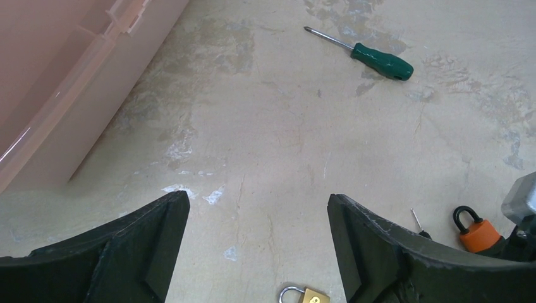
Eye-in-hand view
To lose sight of the padlock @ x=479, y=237 as quickly as possible by panning, which way should the camera go, left or right?
A: left
B: right
A
If you were moving the padlock instead, would you move it right or left, as the camera sees it, to put it dead centre?
A: left
B: right
A
